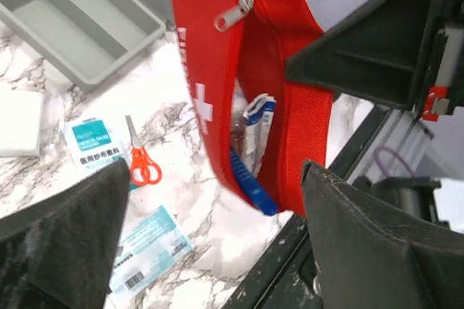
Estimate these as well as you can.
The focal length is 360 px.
How far sideways must you move the gripper to be aligned with the scissors? A rough figure will do. Tell me briefly.
9 centimetres left, approximately.

From the fingertips, how far forward (along the gripper axis) is the red pouch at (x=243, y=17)? A rough figure will do. Tell me briefly.
Looks like 11 centimetres.

What is the forward (approach-axis) distance from the jaw tips to the scissors? A rough figure will do. Tell me briefly.
Roughly 15 centimetres.

